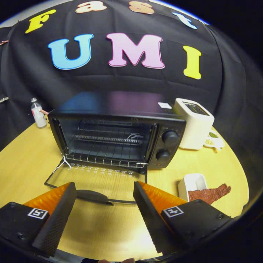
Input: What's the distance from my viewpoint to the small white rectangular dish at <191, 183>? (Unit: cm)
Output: 27.2
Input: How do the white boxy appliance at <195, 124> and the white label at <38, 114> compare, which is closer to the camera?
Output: white boxy appliance
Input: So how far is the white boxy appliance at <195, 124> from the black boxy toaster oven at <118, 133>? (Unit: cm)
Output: 27.3
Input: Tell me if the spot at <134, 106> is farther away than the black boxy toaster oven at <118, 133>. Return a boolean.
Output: False
